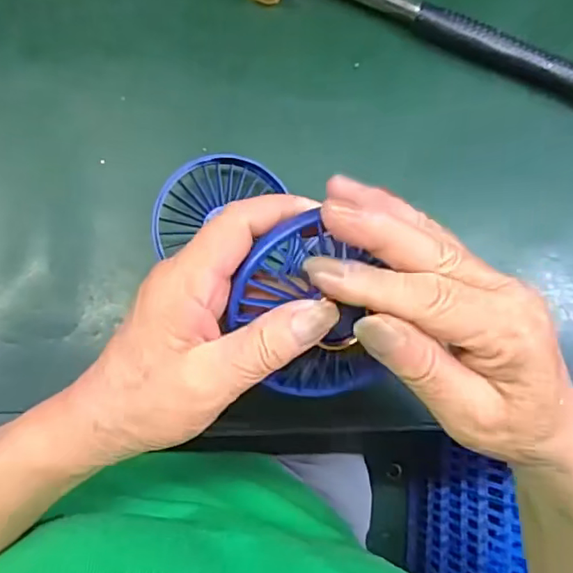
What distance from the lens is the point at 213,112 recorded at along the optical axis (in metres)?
0.360

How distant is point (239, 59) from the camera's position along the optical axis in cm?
36.9

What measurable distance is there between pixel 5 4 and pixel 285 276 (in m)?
0.280

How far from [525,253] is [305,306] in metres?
0.214

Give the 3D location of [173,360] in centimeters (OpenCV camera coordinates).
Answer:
(-4.3, 2.8, 20.5)

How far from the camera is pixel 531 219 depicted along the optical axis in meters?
0.379

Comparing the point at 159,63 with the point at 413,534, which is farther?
the point at 413,534

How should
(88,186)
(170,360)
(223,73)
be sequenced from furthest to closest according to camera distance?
(223,73), (88,186), (170,360)

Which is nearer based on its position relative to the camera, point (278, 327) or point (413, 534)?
point (278, 327)

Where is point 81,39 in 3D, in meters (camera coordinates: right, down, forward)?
(-0.132, -0.158, 0.344)

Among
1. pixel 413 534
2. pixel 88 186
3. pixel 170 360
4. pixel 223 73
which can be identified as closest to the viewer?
pixel 170 360

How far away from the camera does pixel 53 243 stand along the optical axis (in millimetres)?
323

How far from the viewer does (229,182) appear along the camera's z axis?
33.7cm

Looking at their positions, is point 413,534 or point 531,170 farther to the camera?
point 413,534

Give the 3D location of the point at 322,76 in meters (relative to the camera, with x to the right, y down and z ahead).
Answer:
(0.022, -0.139, 0.373)

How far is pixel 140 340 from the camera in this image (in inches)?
8.07

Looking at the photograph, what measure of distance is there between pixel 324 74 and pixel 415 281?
214mm

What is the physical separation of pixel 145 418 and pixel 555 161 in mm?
316

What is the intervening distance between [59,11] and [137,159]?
11.1 centimetres

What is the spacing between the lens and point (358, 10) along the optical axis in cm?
37.7

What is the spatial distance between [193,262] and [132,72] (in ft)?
0.662

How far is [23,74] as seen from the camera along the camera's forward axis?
0.332 m

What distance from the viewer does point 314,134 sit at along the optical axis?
0.369 meters
